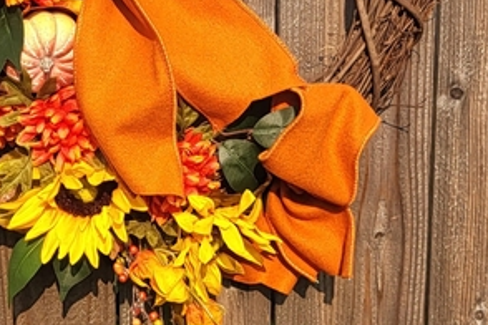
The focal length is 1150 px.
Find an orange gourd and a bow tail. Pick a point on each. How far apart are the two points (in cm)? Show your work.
Orange gourd: pixel (48, 48), depth ≈ 102.1 cm
Bow tail: pixel (125, 75), depth ≈ 101.0 cm
Offset across the image ≈ 7.2 cm
Depth offset = 102.1 - 101.0 = 1.1 cm
Total distance = √(offset across the image² + depth offset²) = √(7.2² + 1.1²) = 7.3 cm
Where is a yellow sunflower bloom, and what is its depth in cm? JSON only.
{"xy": [75, 213], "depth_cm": 103.2}
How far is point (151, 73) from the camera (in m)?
1.011
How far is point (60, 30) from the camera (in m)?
1.022
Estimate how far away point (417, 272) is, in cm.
116.9
